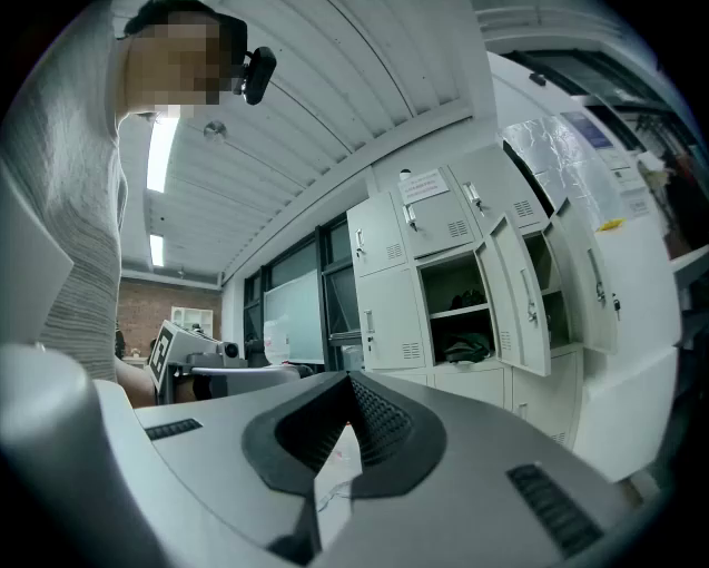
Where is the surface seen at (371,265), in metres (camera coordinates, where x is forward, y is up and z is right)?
(0.821, 0.091, 0.083)

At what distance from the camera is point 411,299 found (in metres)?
0.678

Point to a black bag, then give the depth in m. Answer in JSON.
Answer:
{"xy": [466, 346], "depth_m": 0.565}

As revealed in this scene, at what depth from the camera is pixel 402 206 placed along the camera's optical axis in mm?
747

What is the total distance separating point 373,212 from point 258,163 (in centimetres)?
159.6

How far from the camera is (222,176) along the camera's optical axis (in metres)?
1.445

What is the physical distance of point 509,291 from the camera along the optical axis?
0.376m

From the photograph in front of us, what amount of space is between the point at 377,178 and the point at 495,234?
138.8cm

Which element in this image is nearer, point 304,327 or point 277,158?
point 277,158

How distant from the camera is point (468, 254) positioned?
0.585 meters

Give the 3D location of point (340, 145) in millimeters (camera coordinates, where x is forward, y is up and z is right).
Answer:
(1488, 1482, -154)

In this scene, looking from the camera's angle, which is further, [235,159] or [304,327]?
[304,327]

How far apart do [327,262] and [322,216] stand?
0.638m

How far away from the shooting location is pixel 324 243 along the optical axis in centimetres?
235.6

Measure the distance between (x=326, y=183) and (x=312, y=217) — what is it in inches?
20.58

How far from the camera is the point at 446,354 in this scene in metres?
0.605

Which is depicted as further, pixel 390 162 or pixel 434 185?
pixel 390 162

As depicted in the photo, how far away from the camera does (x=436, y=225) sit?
0.643 meters
